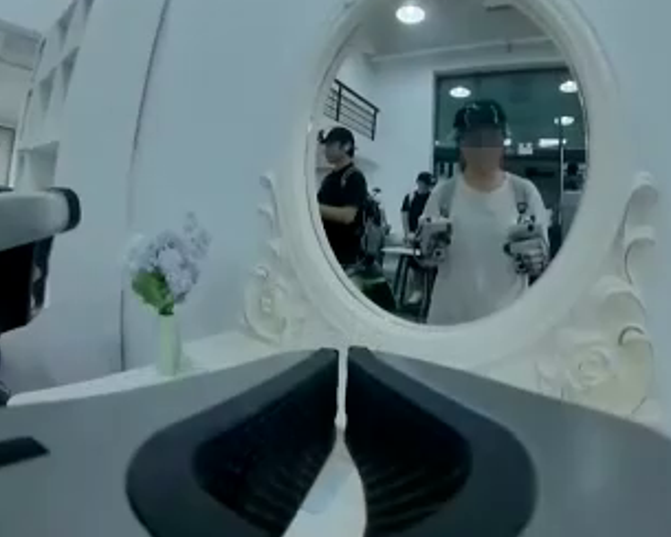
viewer distance to the surface at (133, 84) ... 0.92 m.
dist the surface at (86, 104) to the surface at (104, 386) ... 0.83 m.
measured depth of the surface at (361, 397) ... 0.10 m.
distance camera to the surface at (56, 51) ... 1.00 m.
farther item, the surface at (86, 104) vs the surface at (104, 386) ... The surface at (86, 104).
the surface at (529, 42) ↔ the surface at (568, 201) distance ... 0.25 m.
